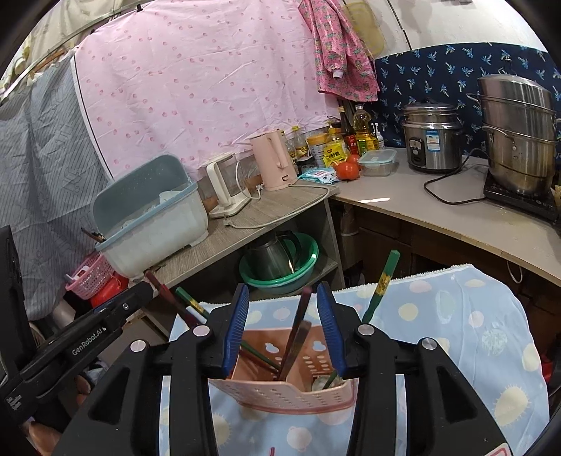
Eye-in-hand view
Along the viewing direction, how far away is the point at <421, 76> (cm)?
62.6cm

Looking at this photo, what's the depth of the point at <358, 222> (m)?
0.897m

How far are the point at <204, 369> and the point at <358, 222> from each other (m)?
0.913m

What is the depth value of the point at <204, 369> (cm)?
6.3cm

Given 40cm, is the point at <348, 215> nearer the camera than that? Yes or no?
no

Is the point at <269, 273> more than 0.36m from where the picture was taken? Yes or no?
yes

